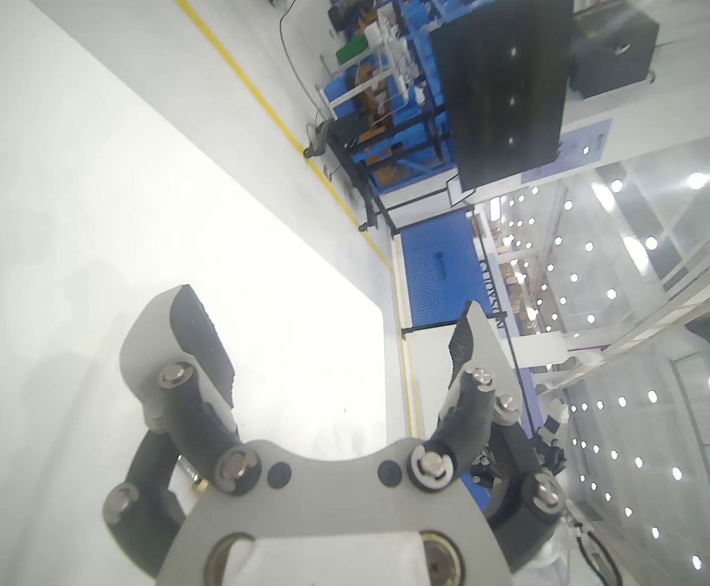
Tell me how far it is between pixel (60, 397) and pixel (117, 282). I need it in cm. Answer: The distance is about 9.5 centimetres.
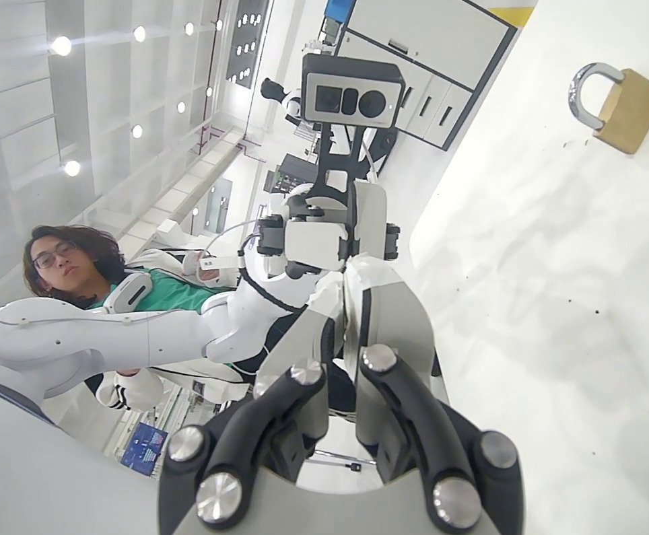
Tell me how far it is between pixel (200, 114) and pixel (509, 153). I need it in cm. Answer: The distance is about 674.8 centimetres.
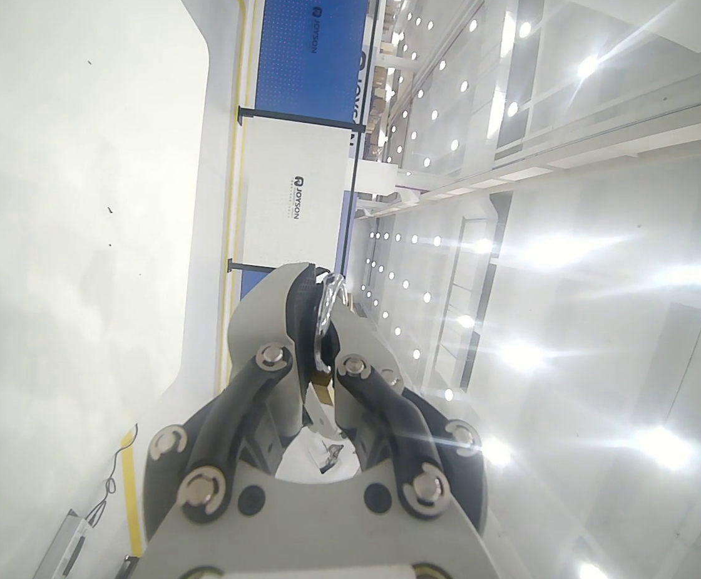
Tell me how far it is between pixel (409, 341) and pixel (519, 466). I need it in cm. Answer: The distance is about 300.5 centimetres.
